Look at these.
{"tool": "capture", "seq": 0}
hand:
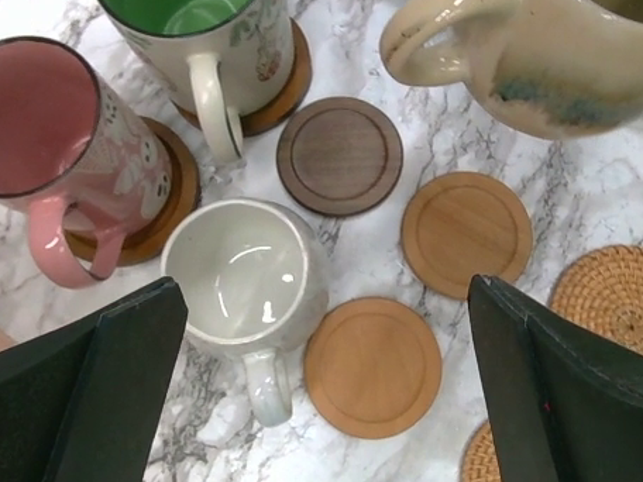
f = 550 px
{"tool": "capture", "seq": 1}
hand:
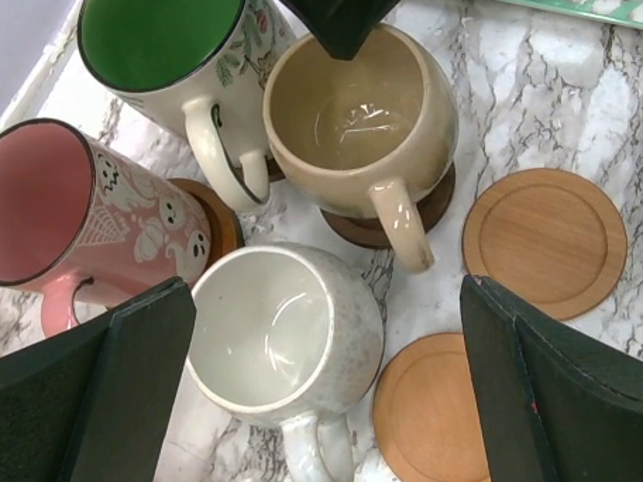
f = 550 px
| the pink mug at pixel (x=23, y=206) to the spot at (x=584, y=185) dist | 31.5 cm |
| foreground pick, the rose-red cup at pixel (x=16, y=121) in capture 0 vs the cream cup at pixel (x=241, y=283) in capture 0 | the rose-red cup |
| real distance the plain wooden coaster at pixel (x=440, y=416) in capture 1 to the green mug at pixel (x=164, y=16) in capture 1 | 28.9 cm |
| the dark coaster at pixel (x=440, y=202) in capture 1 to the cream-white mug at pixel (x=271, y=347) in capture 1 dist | 13.4 cm |
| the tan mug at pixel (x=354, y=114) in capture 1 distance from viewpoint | 31.5 cm |
